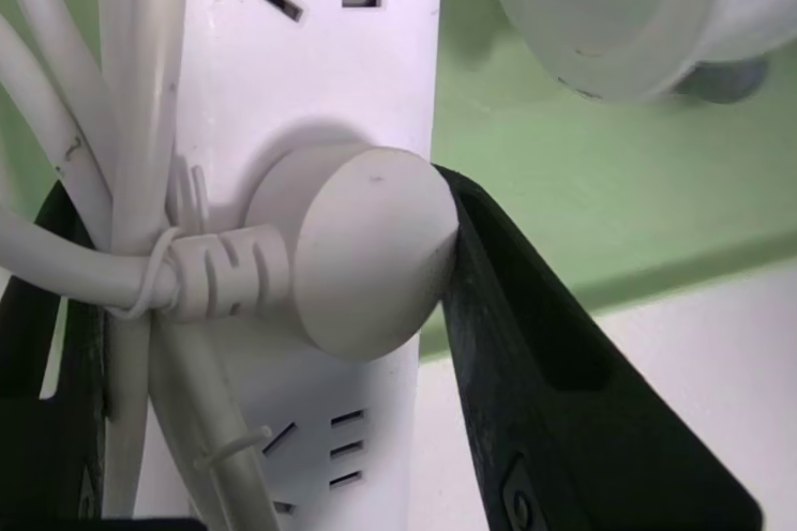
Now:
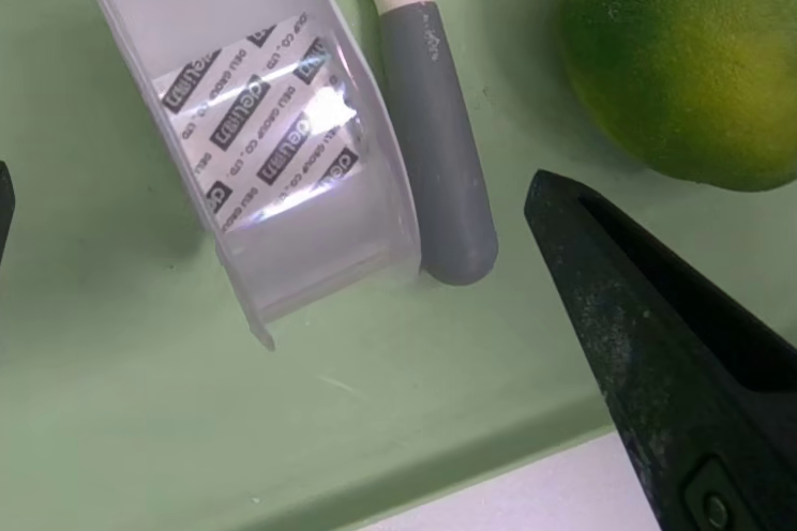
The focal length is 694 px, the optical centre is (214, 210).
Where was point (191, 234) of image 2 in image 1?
[487, 36]
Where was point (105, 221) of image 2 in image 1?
hidden
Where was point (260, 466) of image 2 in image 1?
hidden
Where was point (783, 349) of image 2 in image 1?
on the gripper
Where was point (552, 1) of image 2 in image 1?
out of view
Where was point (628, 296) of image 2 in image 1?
on the gripper
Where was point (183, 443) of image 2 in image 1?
hidden
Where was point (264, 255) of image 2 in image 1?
out of view
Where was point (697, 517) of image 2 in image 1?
on the gripper
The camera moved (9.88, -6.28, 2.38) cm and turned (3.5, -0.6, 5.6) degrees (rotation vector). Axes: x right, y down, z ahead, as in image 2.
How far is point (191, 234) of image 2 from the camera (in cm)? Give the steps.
Match in image 1: (487, 36)
Lens distortion: small
With the camera's turn undone = (487, 36) rotated by (-3.5, 0.6, -5.6) degrees = (475, 54)
Disparity in x = 475 − 191 = 284 px
Pixels from centre = 475 − 214 = 261 px
Depth = (focal length × move right − pixels from centre × move ahead) ÷ disparity = (694 × 9.88 − 261 × 2.38) ÷ 284 = (6856.72 − 621.18) ÷ 284 = 6235.54 ÷ 284 = 22.0 cm
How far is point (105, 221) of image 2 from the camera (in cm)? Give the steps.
Match in image 1: hidden, so can't triangulate
Depth by eye ≈ 21.6 cm
